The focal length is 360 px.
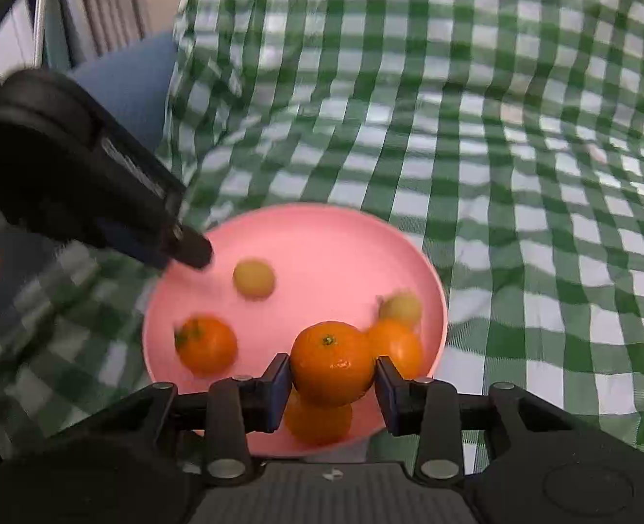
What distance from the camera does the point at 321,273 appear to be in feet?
0.891

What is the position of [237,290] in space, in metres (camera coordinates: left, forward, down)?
(0.062, 0.262, 0.020)

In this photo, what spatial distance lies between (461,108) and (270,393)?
477 millimetres

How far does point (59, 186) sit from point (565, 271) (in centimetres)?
32.6

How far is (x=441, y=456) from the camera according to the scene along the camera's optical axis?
0.193 feet

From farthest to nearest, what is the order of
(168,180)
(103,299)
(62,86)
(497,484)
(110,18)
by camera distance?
(110,18)
(103,299)
(168,180)
(62,86)
(497,484)

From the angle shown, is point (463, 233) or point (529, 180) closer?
point (463, 233)

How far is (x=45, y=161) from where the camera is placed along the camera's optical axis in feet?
0.254

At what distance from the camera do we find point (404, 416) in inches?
3.60

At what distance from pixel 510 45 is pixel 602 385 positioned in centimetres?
43.0

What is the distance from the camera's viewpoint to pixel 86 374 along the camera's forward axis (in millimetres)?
217

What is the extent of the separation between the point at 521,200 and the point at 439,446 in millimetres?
325

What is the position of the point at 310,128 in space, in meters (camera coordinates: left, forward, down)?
(0.016, 0.436, -0.167)

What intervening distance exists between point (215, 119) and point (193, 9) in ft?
0.641

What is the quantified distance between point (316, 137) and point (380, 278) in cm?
23.5

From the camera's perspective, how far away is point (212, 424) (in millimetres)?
72

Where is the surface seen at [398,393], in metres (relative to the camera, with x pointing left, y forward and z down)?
(-0.023, 0.100, 0.038)

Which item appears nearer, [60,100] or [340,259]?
[60,100]

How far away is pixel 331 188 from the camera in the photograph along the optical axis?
35.7cm

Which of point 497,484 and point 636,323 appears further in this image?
point 636,323

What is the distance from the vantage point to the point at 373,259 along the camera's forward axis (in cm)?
27.0

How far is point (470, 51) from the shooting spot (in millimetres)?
402

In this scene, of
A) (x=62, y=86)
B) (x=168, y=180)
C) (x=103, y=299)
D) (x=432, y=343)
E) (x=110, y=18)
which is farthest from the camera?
(x=110, y=18)
